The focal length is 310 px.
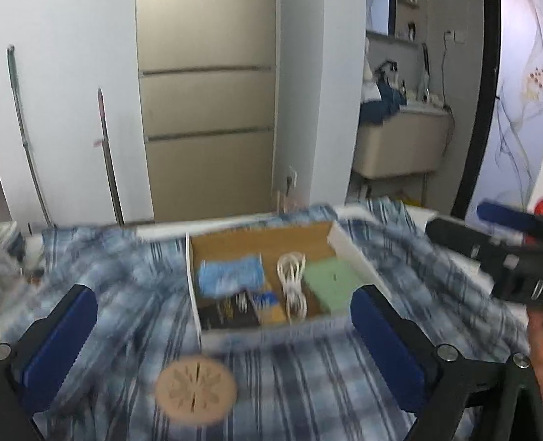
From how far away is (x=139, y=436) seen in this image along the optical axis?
0.211 metres

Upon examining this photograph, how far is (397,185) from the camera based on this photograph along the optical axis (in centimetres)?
240.2

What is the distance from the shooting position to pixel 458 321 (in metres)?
0.372

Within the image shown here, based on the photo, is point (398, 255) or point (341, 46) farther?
point (341, 46)

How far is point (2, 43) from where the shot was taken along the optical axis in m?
0.894

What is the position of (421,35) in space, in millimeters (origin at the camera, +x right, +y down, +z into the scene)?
(1190, -1329, 1783)

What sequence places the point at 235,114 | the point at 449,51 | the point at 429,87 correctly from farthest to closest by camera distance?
1. the point at 429,87
2. the point at 449,51
3. the point at 235,114

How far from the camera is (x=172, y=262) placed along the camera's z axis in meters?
0.443

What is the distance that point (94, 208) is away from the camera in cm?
159.0

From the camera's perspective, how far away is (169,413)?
23.5 centimetres

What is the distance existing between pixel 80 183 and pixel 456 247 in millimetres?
1790

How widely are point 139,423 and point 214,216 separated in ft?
3.734

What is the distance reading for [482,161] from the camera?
172.2 cm

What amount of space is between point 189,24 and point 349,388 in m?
1.113

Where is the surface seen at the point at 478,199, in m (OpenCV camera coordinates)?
(1.496, -0.116, 1.822)

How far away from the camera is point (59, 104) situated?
1216 millimetres

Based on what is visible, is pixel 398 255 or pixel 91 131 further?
pixel 91 131

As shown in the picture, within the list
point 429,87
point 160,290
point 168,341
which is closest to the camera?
point 168,341

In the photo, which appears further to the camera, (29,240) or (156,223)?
(156,223)

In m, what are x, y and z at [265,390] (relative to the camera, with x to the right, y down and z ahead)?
(0.000, 0.177, 0.284)

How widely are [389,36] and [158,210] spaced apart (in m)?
1.812

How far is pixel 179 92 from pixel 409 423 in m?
1.125

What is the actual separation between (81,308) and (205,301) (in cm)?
26.6
